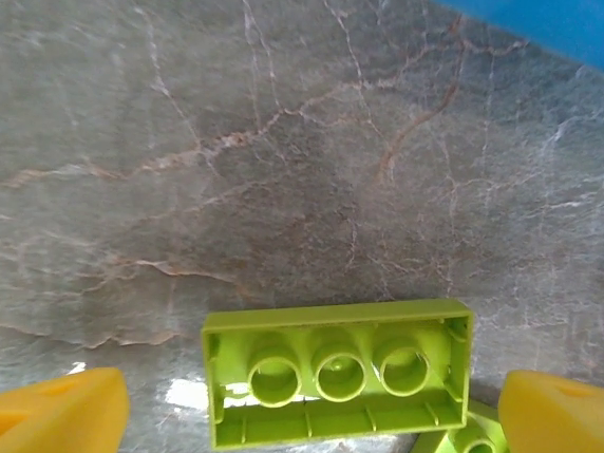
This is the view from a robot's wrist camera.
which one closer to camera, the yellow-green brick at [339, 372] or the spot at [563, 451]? The spot at [563, 451].
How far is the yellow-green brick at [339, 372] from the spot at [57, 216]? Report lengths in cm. Approximately 7.8 centimeters.
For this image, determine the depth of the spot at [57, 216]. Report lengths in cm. Approximately 9.8 centimeters.
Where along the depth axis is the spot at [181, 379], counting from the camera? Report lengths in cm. Approximately 10.9 centimeters.
